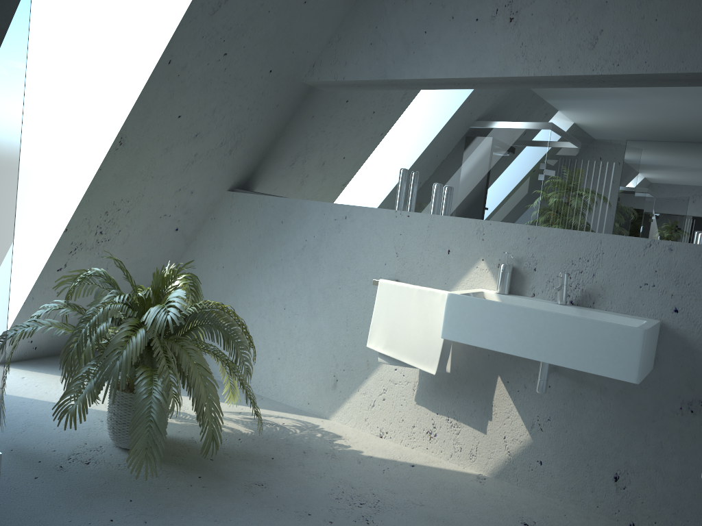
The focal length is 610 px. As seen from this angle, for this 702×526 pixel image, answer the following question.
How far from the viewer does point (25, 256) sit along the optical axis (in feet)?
11.5

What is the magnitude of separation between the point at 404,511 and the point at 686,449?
1.18 metres

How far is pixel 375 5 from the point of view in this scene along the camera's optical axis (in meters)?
3.29

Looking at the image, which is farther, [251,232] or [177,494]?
[251,232]

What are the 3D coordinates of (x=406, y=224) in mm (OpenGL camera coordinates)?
(293, 203, -3187)

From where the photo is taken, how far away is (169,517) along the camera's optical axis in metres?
2.23

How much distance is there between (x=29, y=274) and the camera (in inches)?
137

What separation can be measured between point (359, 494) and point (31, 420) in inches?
64.6

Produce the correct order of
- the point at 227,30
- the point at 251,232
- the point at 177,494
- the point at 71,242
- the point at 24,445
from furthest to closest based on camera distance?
1. the point at 251,232
2. the point at 71,242
3. the point at 227,30
4. the point at 24,445
5. the point at 177,494

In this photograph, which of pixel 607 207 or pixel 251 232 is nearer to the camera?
pixel 607 207

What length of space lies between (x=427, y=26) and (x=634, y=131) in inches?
45.3

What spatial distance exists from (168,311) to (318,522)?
102 cm

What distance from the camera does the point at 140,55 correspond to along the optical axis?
2925 millimetres

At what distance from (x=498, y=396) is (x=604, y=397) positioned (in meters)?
0.49

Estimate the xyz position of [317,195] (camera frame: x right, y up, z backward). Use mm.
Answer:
(-204, 406, -3658)

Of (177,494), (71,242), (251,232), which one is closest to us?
(177,494)

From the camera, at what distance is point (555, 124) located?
2.88 meters

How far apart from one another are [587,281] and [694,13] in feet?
3.83

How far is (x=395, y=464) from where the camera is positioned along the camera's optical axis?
9.67 ft

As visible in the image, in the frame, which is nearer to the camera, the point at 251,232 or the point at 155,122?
the point at 155,122

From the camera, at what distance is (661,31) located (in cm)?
253

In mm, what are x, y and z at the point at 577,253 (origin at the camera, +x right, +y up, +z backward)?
(1011, 41, -2713)

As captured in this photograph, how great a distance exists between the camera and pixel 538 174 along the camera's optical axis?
293 centimetres
